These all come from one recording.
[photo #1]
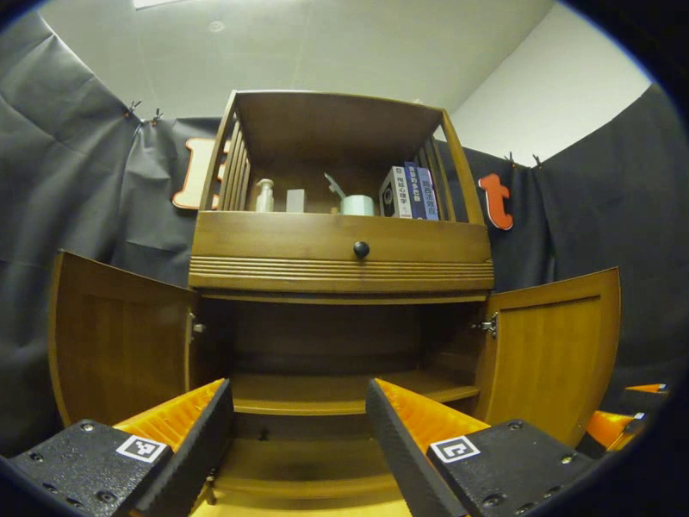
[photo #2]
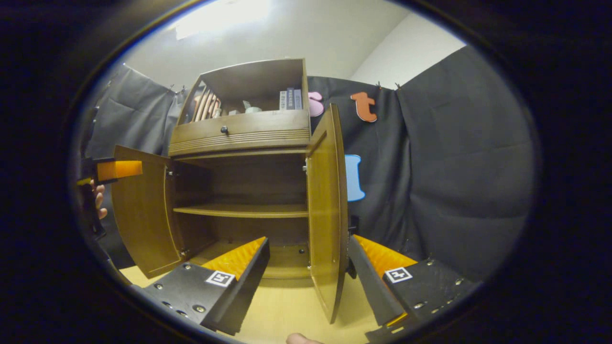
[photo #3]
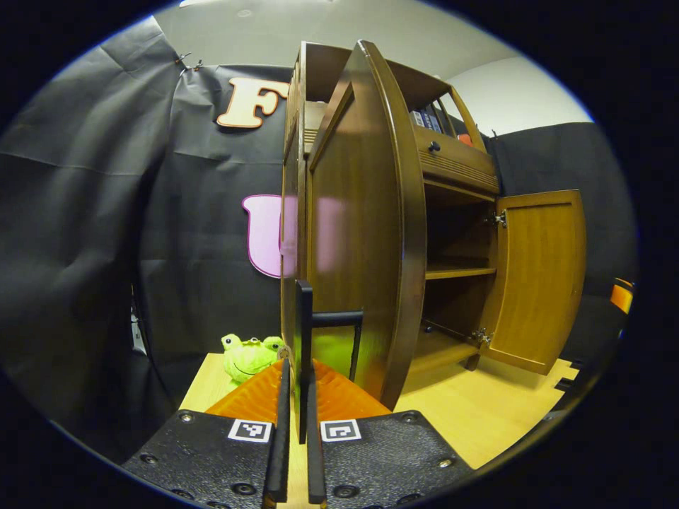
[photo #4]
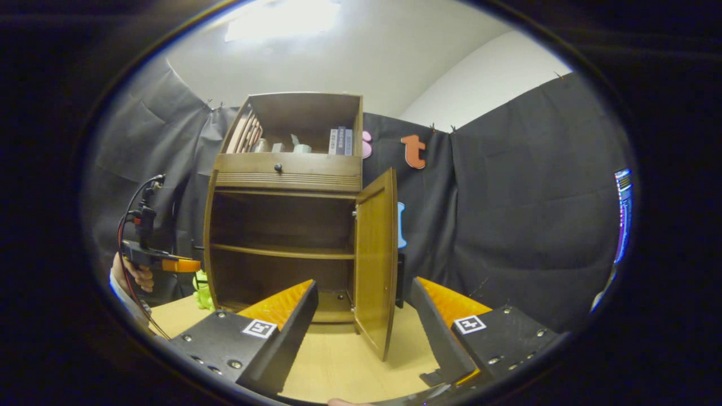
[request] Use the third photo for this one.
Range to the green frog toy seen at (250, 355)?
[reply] 38.4 cm.
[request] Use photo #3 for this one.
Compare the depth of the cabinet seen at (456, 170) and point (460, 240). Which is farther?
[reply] Point (460, 240).
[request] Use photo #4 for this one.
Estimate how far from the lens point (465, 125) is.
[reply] 104.2 cm.
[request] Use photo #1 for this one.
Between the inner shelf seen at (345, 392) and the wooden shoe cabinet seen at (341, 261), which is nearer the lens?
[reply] The wooden shoe cabinet.
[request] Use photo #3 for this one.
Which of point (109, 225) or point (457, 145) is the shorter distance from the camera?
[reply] Point (109, 225).
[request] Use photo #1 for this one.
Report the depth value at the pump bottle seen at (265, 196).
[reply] 65.4 cm.
